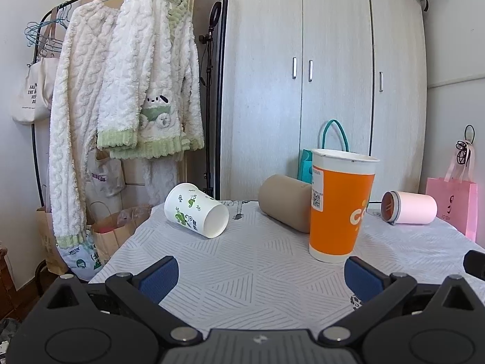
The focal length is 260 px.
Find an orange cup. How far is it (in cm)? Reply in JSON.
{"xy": [338, 205], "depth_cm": 28.9}
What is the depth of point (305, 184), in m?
0.399
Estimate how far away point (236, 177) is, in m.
1.121
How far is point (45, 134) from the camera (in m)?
0.943
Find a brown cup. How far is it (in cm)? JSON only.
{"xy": [285, 202], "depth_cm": 39.9}
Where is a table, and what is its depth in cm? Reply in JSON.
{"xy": [255, 261], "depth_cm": 31.4}
